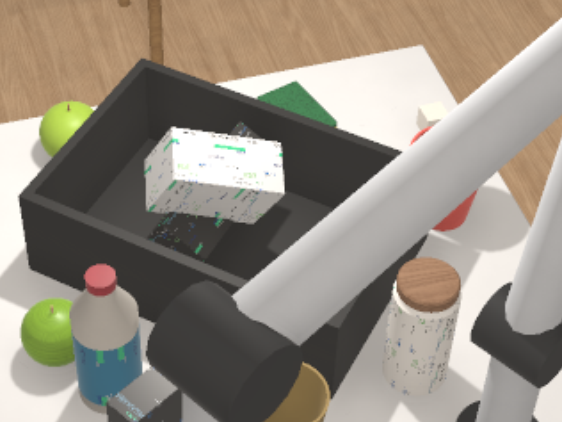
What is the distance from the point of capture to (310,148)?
1568 mm

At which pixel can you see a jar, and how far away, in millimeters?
(422, 326), 1350 millimeters

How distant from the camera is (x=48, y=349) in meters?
1.405

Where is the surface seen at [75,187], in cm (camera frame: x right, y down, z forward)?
(-23.5, -2.6, 155.0)

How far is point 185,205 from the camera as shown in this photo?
1.440 metres

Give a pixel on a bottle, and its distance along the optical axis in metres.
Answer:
(104, 339), 1.319 metres

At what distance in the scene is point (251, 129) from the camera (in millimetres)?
1592

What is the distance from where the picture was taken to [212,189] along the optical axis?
140.7cm

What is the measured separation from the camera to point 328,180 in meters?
1.590

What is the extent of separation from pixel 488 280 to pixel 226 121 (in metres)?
0.353

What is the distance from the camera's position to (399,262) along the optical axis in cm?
150.0

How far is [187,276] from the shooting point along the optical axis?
55.41 inches

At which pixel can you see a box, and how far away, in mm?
(214,175), 1401 mm

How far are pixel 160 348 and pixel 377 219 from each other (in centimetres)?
16.4

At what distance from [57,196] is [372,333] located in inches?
14.99

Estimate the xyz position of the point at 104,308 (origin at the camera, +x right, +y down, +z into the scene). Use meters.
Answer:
(-0.171, 0.094, 1.310)
